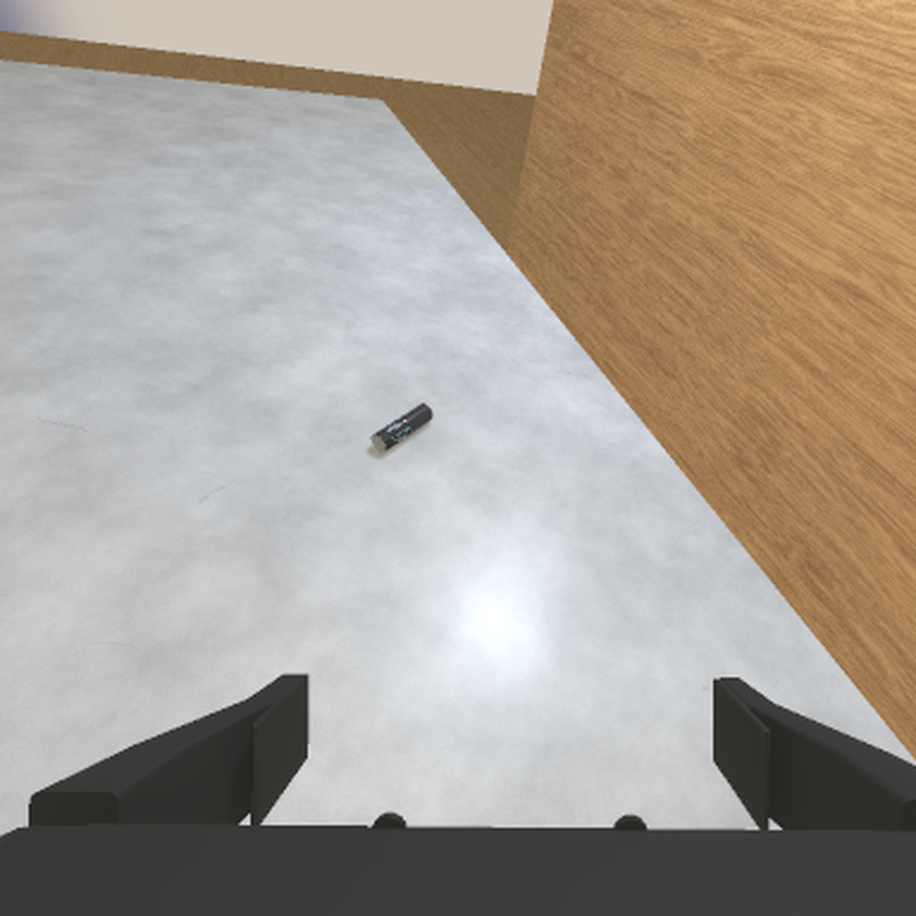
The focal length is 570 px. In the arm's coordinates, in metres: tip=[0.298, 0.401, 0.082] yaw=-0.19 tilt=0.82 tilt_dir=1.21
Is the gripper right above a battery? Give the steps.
Battery: at (401, 428)
Where the gripper would land if it went straight down: (449, 855)
Error right in the picture ~ -0.056 m
Error up in the picture ~ 0.246 m
Picture right, in the arm's axes = (cos(yaw), sin(yaw)) = (cos(-0.19), sin(-0.19)) = (0.982, -0.189)
Picture up, in the arm's axes = (-sin(yaw), cos(yaw)) = (0.189, 0.982)
Move = error right * picture right + error up * picture up = -0.056 * (0.982, -0.189) + 0.246 * (0.189, 0.982) = (-0.008, 0.252) m
Target = tip + move = (0.298, 0.401) + (-0.008, 0.252) = (0.290, 0.653) m
Distance to move = sqrt((-0.008)**2 + 0.252**2) = 0.252 m
Lined up (within 0.02 m)? 0.252 >= 0.02, so no
